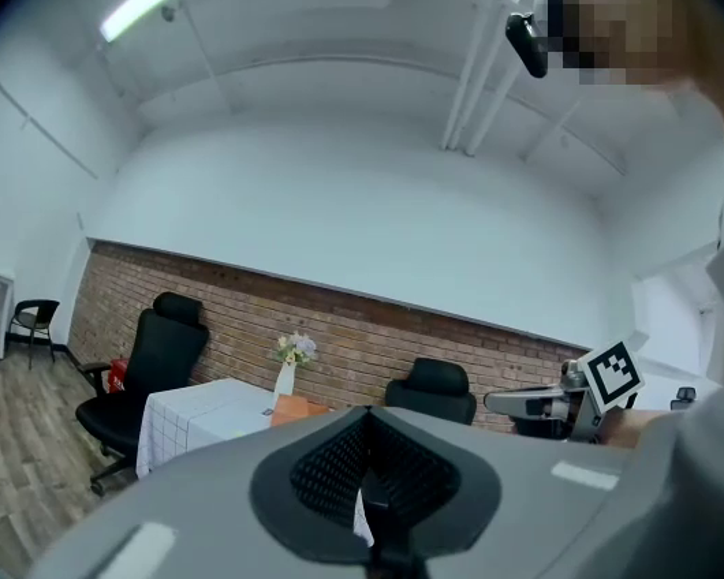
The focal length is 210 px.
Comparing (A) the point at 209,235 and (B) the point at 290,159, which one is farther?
(B) the point at 290,159

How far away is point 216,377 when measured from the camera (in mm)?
1062

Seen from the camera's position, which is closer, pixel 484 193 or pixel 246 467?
pixel 246 467

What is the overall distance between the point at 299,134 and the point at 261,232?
969 millimetres

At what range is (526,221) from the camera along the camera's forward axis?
1281mm

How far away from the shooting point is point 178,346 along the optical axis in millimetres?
992

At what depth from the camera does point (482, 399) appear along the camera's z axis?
1.05m

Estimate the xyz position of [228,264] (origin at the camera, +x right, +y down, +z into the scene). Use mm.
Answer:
(-815, -164, 1145)

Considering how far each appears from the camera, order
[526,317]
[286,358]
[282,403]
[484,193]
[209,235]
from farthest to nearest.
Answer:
[484,193], [209,235], [526,317], [286,358], [282,403]

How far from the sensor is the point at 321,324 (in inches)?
46.33

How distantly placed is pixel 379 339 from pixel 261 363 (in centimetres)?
71.0

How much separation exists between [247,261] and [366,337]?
2.735 feet

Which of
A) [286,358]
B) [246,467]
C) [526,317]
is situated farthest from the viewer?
[526,317]

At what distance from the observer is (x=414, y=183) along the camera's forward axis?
4.339ft

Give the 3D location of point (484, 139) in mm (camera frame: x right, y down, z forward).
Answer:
(1106, -1400, 1515)

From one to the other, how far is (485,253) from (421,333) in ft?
2.17

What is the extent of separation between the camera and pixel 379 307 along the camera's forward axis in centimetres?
121.0

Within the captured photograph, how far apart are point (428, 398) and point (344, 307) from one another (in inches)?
27.01

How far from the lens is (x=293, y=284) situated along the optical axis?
4.075ft

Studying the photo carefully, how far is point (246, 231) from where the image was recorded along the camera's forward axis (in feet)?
3.92

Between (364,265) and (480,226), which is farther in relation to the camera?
(480,226)

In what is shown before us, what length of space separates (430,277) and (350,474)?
1134mm

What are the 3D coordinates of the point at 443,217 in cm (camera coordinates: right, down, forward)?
(52.0, -46.9, 124.9)
